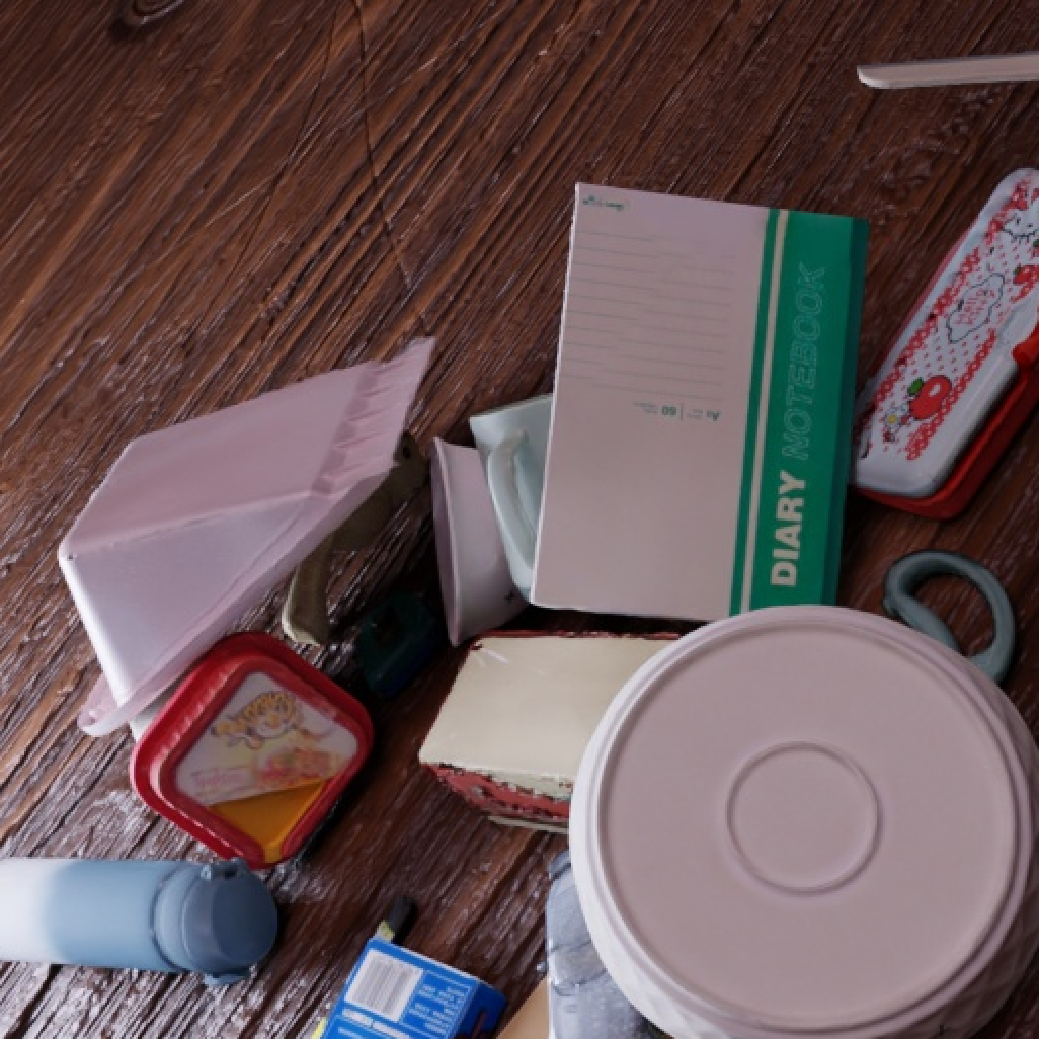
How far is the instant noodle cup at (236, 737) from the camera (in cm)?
107.8
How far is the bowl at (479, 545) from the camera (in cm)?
104.4
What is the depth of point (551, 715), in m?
0.874
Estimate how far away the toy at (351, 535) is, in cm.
116.4
